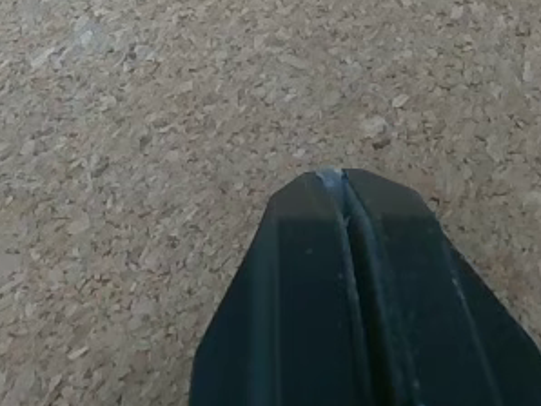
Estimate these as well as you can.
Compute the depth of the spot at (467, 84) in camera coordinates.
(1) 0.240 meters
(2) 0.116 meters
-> 2
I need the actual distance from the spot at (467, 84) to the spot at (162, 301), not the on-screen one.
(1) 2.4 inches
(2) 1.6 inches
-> 1
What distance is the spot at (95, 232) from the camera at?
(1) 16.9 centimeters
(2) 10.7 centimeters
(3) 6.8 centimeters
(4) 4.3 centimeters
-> 2
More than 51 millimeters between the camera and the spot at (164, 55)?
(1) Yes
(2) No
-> 1
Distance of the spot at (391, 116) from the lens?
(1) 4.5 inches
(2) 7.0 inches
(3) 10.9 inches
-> 1
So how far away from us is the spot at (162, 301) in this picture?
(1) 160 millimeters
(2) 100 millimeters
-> 2
